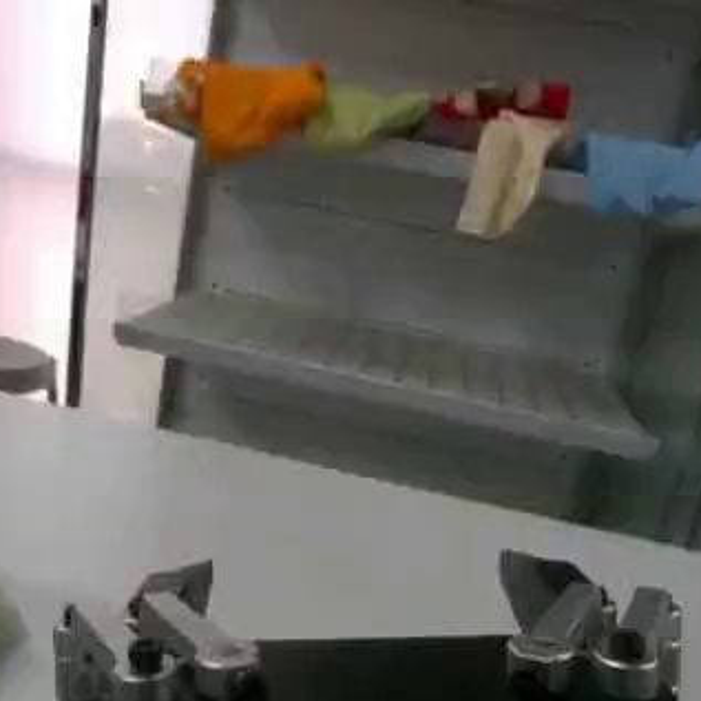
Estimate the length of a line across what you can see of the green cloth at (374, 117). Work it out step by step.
True size ≈ 16.6 cm
Opposite edges: (312, 117), (425, 117)
Size in the image = 425 − 312 = 113 px
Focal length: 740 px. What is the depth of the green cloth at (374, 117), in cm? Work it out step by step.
Distance = focal length × true size ÷ size in the image = 740 × 16.6 ÷ 113 = 108.7 cm
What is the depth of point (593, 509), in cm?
150.0
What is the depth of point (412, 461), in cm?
156.8
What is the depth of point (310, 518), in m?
0.56
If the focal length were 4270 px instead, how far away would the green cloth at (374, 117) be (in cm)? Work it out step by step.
Distance = focal length × true size ÷ size in the image = 4270 × 16.6 ÷ 113 = 627.3 cm
